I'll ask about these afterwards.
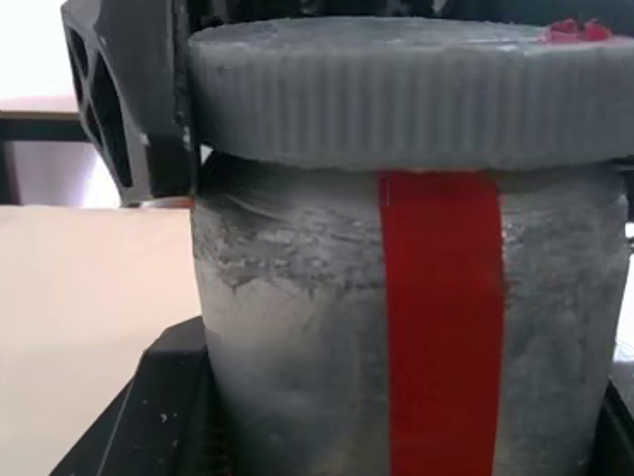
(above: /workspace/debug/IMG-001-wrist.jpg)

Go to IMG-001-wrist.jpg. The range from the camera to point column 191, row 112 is 67 mm.
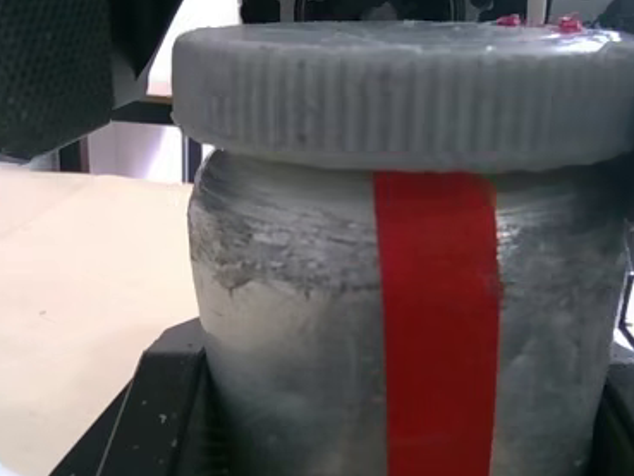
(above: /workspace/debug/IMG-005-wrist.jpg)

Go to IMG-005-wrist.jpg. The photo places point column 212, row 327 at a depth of 72 mm.
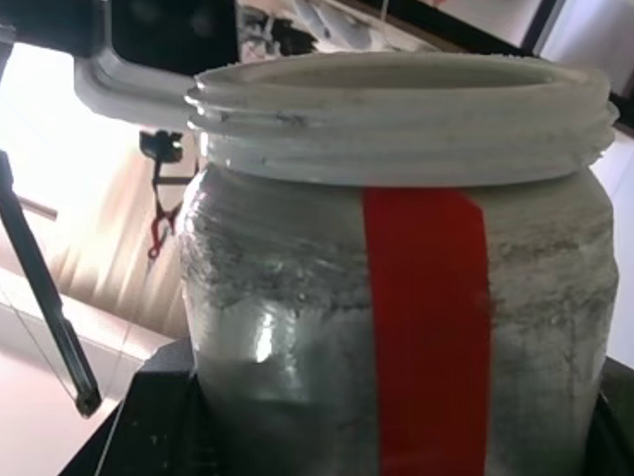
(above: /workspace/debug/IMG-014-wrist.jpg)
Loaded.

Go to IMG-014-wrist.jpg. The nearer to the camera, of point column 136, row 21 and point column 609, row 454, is point column 609, row 454.
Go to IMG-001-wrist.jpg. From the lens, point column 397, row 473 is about 64 mm away.
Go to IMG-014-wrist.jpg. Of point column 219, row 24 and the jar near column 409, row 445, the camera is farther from point column 219, row 24.
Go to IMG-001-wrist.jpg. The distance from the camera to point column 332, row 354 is 62 mm.
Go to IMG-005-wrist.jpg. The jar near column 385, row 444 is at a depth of 63 mm.
